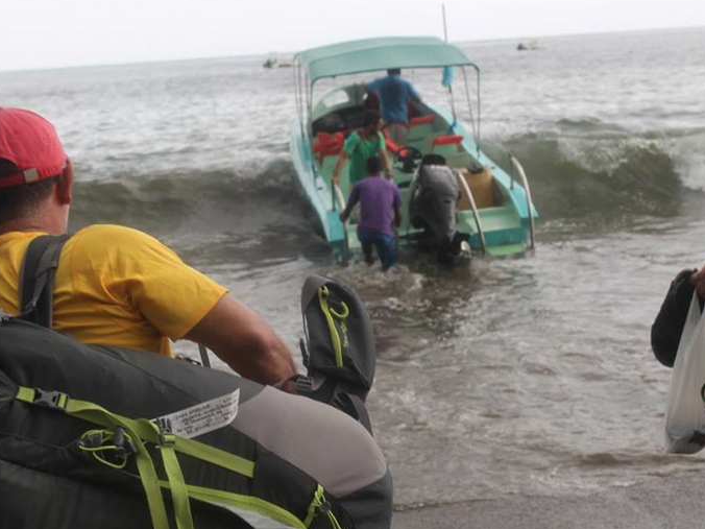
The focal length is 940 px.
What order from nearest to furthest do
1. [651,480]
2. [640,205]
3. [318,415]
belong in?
[318,415], [651,480], [640,205]

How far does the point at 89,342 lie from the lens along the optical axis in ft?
6.21

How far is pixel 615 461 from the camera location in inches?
183

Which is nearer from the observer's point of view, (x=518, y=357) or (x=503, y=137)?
(x=518, y=357)

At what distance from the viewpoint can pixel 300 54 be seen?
12.6 meters

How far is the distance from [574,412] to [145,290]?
4017 mm

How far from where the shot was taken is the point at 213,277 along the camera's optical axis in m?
11.0

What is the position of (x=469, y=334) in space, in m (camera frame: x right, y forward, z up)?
(0.93, 7.51, -0.55)

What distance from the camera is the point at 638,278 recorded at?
9.14m

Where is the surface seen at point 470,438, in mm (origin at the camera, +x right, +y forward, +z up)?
(637, 5093, -937)

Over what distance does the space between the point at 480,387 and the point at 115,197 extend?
11.5 metres

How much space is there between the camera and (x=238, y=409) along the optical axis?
1.77 metres

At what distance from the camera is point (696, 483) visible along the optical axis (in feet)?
13.3

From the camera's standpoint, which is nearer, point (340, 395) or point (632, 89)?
point (340, 395)

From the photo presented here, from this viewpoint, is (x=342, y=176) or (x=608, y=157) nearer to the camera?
(x=342, y=176)

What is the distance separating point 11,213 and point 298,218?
42.0 feet

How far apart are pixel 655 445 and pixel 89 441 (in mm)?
3877

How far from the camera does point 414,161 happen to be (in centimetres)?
1169

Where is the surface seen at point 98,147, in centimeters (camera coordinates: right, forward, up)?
(-658, 2431, 303)

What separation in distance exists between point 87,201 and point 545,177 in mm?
7904

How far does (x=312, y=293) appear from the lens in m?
2.06

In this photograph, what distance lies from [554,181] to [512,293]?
769cm

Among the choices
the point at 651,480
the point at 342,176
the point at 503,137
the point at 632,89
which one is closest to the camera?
the point at 651,480
